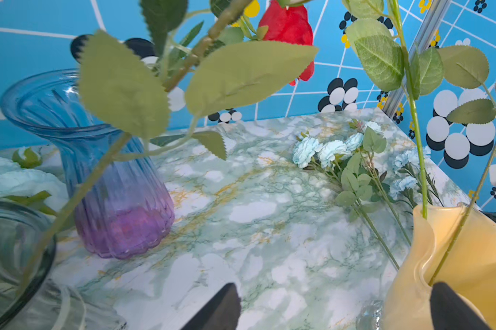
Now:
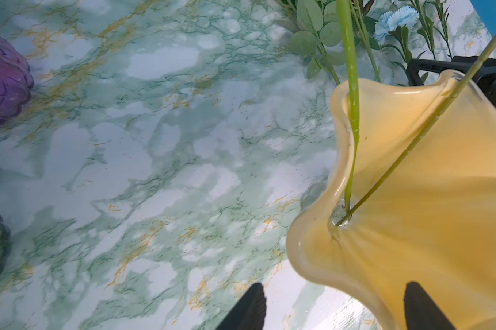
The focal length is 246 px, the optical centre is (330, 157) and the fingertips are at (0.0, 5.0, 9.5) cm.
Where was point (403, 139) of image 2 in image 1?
[444, 244]
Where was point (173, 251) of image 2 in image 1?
out of view
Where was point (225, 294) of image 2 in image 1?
out of view
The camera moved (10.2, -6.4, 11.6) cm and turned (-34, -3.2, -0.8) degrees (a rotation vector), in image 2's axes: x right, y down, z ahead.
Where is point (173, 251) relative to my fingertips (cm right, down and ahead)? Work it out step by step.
In image 1: out of view, so can't triangulate
Estimated depth ≈ 27.9 cm
Right of the camera ≈ -18.0 cm
Down from the camera ≈ 10.1 cm
Offset = (right, down, depth) − fingertips = (-18.0, 10.1, 27.9) − (0.0, 5.0, 9.5) = (-18.0, 5.1, 18.4) cm
Between the fingers? no
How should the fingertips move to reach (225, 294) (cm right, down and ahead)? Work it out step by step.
In image 1: out of view, so can't triangulate
Estimated depth ≈ 28.3 cm
Right of the camera ≈ -12.2 cm
Down from the camera ≈ 14.9 cm
Offset = (right, down, depth) − fingertips = (-12.2, 14.9, 28.3) − (0.0, 5.0, 9.5) = (-12.2, 9.9, 18.8) cm
Between the fingers? no
